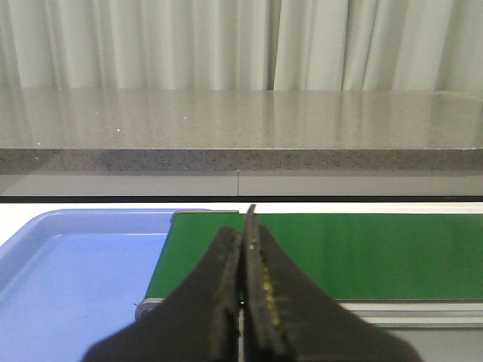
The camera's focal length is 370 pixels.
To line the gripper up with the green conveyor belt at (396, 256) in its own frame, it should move 15.1 centimeters to the right and 13.5 centimeters down.
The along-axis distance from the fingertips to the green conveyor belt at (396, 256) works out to 20.5 centimeters.
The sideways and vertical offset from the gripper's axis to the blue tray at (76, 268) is 19.0 centimeters to the left and 19.5 centimeters down.
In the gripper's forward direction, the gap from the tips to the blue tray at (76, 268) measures 27.6 centimeters.
